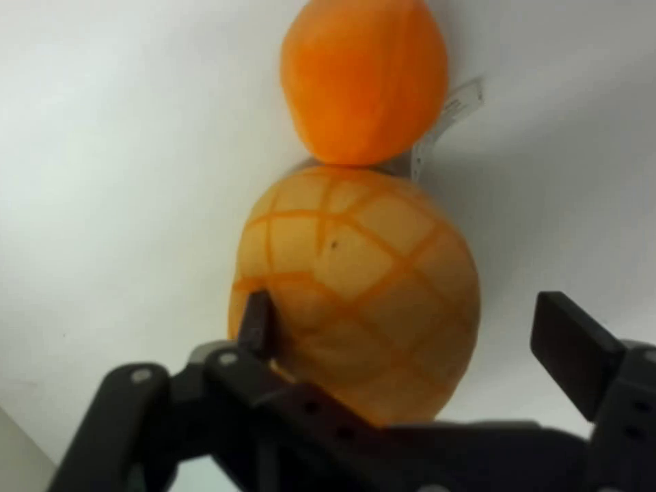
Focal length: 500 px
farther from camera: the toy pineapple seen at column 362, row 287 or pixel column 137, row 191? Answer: Pixel column 137, row 191 is deeper.
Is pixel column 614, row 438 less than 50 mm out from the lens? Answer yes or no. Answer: No.
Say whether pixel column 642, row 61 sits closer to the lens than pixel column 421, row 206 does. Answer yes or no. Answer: No.
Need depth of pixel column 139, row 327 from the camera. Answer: 207 mm.
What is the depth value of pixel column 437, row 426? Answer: I'd say 98 mm.
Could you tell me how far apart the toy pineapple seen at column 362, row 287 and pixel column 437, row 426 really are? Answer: Estimated: 54 mm.
